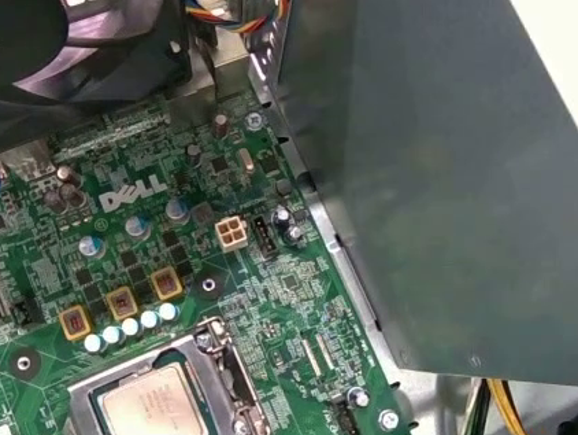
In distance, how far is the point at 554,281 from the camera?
10.4 centimetres

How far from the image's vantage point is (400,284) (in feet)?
0.61

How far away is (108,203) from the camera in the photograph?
0.22 metres

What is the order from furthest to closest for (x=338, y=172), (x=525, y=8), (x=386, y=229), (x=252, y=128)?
(x=252, y=128) > (x=338, y=172) > (x=386, y=229) > (x=525, y=8)

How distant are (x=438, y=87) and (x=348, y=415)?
0.422 feet

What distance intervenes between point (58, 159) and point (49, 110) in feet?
0.18

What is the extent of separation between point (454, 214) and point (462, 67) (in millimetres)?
38

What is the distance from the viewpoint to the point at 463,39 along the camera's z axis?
10.5cm

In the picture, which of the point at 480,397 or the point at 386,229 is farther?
the point at 480,397

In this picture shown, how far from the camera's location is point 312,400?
206 millimetres

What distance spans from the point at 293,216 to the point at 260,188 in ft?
0.06

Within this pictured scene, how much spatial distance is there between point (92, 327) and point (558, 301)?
0.524ft

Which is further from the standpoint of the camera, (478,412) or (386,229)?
(478,412)

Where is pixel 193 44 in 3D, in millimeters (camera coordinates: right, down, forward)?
(-35, -62, 201)

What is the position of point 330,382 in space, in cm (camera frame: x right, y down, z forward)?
(1.6, 6.4, 20.8)

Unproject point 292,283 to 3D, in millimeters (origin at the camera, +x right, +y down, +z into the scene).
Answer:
(1, 26, 216)

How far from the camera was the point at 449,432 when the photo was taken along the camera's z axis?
216mm

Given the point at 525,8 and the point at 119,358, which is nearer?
the point at 525,8

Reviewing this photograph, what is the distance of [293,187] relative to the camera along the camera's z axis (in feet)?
0.74

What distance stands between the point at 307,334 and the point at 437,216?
0.09m

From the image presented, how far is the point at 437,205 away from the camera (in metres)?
0.14

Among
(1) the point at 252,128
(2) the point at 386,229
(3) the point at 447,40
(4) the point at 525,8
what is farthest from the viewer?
(1) the point at 252,128

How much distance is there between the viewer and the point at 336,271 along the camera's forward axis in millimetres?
220
